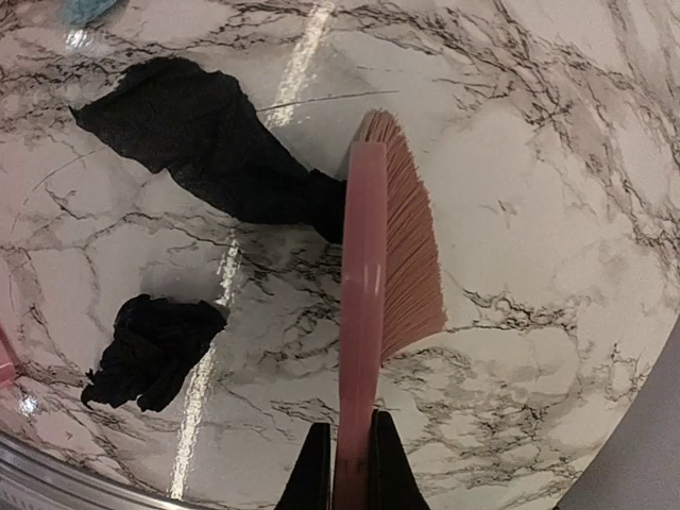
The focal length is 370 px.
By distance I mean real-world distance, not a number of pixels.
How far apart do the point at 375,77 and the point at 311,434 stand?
0.143m

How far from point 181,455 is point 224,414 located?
5.2 centimetres

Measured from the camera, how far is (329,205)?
0.162 metres

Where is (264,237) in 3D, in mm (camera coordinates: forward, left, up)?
(165, 31, 7)

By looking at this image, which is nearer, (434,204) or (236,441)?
(434,204)

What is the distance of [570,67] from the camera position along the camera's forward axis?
15.8 cm

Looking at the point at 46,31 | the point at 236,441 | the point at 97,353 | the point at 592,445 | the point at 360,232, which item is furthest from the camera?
the point at 592,445

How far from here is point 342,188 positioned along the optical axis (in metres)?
0.162

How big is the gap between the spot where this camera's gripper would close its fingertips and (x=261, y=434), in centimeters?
12.6

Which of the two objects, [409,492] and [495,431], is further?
[495,431]

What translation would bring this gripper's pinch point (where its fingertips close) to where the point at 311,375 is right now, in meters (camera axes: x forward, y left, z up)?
(0.096, 0.011, -0.014)

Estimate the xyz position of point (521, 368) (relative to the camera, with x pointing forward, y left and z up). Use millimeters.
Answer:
(209, -124, -75)

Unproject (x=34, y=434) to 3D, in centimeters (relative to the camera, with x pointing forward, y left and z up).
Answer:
(18.4, 21.8, -13.3)

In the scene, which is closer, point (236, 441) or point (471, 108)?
point (471, 108)

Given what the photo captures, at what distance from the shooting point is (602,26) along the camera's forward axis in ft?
0.497

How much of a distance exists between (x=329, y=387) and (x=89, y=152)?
6.83 inches

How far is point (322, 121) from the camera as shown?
0.154 meters

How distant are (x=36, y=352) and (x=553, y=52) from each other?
34.6cm

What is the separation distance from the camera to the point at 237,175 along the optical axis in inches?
5.95

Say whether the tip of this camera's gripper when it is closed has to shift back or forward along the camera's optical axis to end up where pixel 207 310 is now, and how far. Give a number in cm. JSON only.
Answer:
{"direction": "forward", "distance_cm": 7.7}

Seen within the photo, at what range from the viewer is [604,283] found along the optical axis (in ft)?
0.659

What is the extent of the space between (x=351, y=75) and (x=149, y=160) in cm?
9.8

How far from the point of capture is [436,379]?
20.1 centimetres

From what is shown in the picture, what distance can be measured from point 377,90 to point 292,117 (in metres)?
0.040

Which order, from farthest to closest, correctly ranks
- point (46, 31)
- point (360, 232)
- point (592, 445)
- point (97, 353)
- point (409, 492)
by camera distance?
1. point (592, 445)
2. point (97, 353)
3. point (46, 31)
4. point (360, 232)
5. point (409, 492)

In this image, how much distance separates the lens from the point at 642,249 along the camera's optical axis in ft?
0.653

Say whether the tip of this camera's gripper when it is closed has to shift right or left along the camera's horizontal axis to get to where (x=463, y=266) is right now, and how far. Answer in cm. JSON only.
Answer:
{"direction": "right", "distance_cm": 6.8}
